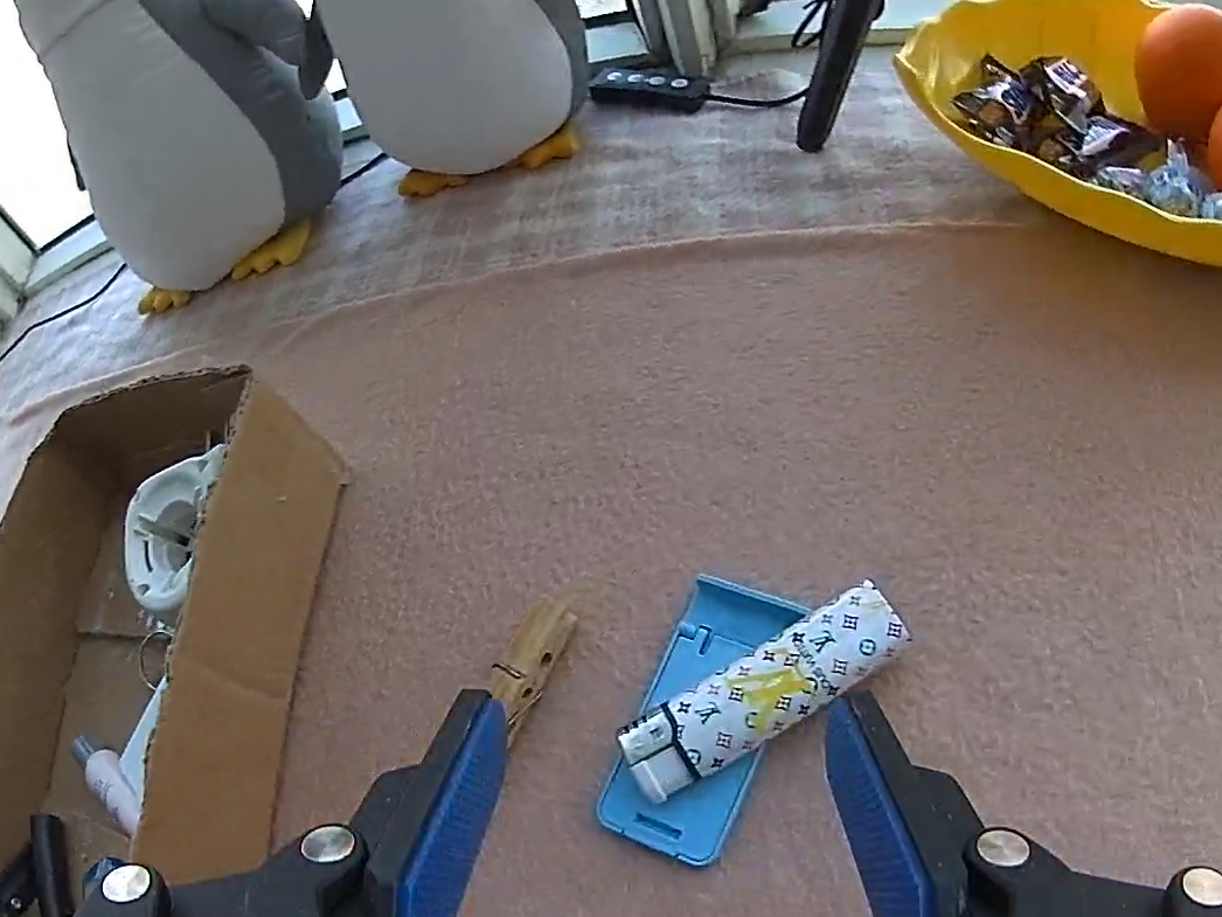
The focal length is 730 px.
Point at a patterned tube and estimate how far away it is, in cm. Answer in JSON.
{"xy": [851, 638], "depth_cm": 18.5}
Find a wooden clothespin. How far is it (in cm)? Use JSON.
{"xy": [520, 675], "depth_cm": 20.3}
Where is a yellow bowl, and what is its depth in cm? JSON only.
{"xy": [1066, 21], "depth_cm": 27.0}
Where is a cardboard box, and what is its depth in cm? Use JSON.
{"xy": [53, 638], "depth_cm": 24.9}
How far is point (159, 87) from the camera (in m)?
0.260
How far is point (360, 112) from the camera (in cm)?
31.4
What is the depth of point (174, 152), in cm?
29.2
